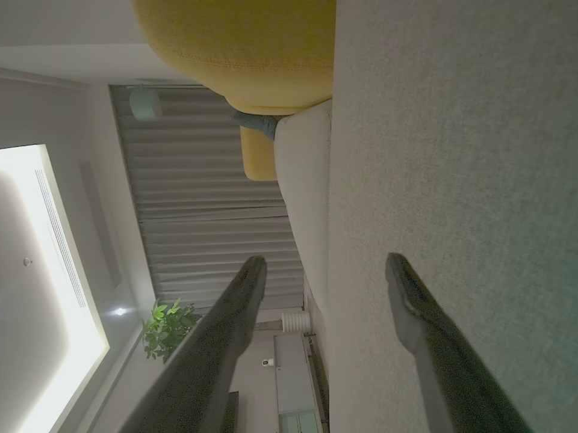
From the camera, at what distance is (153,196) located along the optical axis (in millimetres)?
3913

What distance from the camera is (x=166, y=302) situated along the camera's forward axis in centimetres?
431.3

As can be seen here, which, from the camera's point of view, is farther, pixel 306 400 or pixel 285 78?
pixel 306 400

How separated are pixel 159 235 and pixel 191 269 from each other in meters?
0.612

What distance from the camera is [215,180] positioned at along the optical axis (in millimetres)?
3900

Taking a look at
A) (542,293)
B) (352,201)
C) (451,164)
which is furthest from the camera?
(352,201)

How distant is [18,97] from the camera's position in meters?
2.669

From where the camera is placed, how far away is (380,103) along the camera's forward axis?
209mm

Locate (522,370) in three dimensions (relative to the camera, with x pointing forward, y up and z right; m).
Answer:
(0.099, -0.059, 0.090)

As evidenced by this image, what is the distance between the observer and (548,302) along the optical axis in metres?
0.091

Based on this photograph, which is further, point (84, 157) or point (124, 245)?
point (124, 245)

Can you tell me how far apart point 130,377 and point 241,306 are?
4.042m

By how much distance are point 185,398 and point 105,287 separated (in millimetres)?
4189

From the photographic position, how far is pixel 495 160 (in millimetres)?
112

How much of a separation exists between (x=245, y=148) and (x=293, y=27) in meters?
2.427

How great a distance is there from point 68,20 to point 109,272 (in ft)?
9.235

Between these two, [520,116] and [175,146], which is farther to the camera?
[175,146]

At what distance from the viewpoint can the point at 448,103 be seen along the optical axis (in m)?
0.137

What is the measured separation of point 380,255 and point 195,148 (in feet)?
12.660

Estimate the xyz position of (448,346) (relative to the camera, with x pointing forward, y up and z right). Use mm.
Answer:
(63, -30, 37)

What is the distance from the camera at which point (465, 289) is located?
0.129 m

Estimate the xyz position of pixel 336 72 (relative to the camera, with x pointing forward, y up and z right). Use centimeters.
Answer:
(34.5, 16.3, 5.5)

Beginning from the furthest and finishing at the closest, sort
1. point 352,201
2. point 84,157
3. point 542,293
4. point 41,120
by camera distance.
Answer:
point 84,157 > point 41,120 > point 352,201 > point 542,293
